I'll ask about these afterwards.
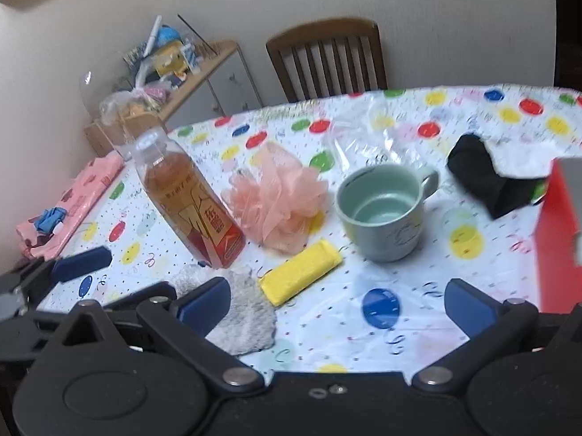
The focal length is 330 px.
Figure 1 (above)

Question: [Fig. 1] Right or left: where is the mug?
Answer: right

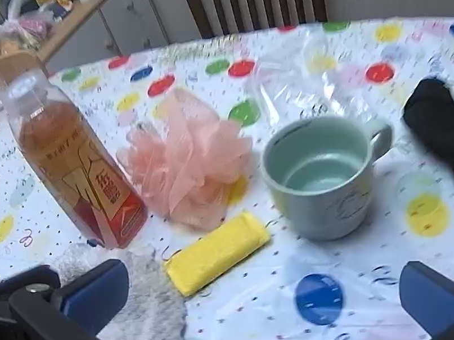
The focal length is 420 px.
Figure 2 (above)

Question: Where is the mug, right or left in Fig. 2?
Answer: right

